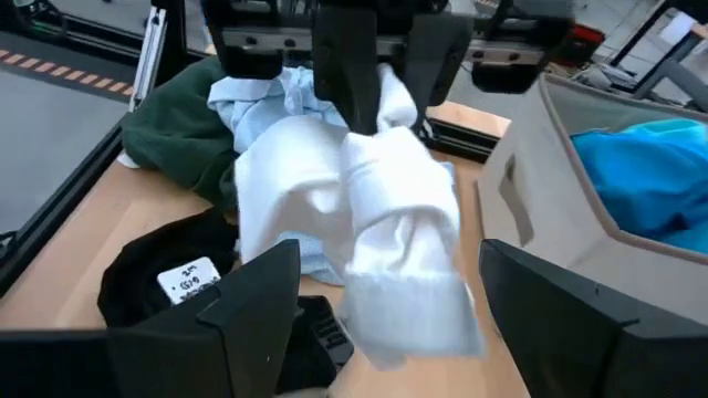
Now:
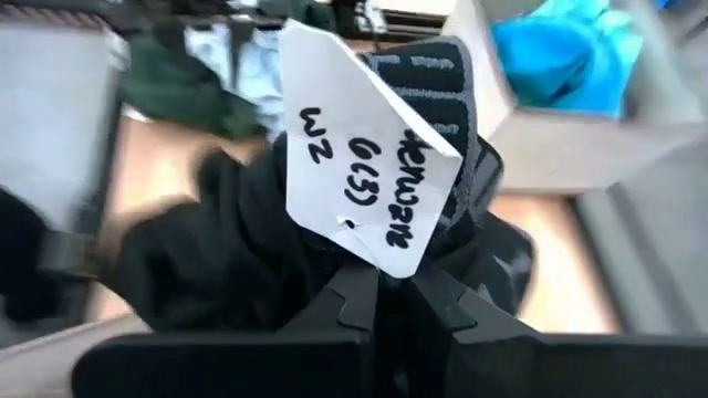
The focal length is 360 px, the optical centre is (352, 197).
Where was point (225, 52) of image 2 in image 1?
[247, 106]
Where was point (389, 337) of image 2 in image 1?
moved
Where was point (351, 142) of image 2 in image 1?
moved
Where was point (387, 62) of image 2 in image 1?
moved
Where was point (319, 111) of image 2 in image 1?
moved
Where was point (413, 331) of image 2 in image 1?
on the gripper
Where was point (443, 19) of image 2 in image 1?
[495, 140]
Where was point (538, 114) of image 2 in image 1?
[646, 249]
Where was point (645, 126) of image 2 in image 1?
out of view
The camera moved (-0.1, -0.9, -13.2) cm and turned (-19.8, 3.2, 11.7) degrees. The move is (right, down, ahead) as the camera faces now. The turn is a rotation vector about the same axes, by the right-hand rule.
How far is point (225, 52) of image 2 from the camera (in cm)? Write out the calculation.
Match in image 1: (247, 106)
Lens distortion: small
Without the rotation = (247, 106) rotated by (19.8, -3.2, -11.7) degrees = (173, -16)
Shift in y = -16 - 52 = -68 px
Pixels from centre = -16 - 197 = -213 px
Depth = (focal length · move down - pixels from centre · move ahead) / shift = (360 · (-0.9) - (-213) · (-13.2)) / (-68) = (-324 - 2811.6) / (-68) = -3135.6 / (-68) = 46.1 cm
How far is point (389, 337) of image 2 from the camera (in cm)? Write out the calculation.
Match in image 1: it moved, so can't triangulate
Estimated depth ≈ 8.6 cm
